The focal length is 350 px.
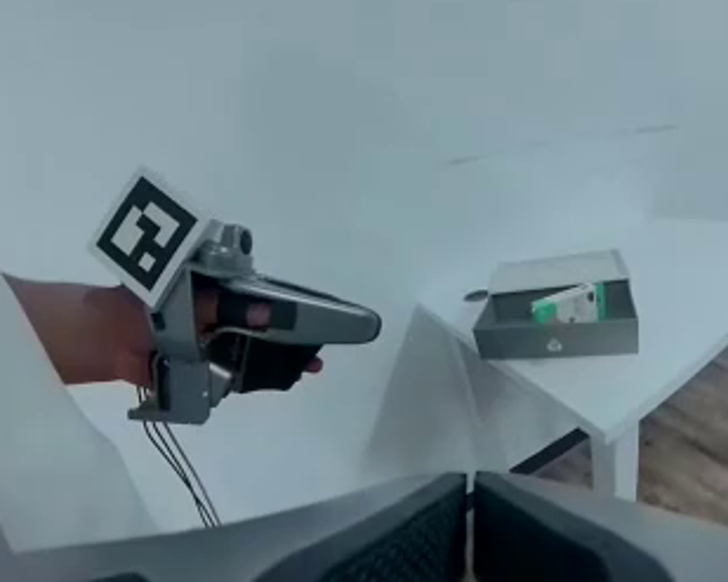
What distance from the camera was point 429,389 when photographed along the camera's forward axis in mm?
918

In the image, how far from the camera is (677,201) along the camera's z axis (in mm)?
964

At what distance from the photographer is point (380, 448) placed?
3.028 ft

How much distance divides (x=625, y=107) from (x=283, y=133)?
1.01 meters

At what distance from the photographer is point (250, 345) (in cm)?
27.5

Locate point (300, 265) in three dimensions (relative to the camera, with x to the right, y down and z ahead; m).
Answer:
(-0.140, -0.056, 0.803)

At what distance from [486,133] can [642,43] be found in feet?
2.44

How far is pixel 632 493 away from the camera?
15.25 inches

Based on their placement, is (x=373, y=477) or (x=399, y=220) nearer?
(x=399, y=220)

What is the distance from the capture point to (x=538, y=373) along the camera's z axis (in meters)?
0.43

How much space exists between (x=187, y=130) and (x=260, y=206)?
21.9 centimetres

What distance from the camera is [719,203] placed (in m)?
1.02

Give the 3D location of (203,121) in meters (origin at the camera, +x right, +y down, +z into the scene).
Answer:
(-0.343, -0.342, 0.711)

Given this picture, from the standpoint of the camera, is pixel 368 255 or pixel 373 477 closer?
pixel 368 255

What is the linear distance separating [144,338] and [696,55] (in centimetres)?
181.2

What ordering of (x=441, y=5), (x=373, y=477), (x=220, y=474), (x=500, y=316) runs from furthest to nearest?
(x=373, y=477) > (x=220, y=474) > (x=441, y=5) > (x=500, y=316)

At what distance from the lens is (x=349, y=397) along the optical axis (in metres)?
0.88

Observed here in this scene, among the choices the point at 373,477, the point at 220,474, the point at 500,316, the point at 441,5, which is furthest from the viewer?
the point at 373,477

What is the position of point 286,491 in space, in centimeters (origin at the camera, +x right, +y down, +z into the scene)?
(-22.7, 52.1, 89.6)

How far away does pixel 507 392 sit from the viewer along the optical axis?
37.94 inches

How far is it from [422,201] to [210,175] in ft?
1.52

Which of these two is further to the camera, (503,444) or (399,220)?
(503,444)

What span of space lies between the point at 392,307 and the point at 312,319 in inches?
24.87
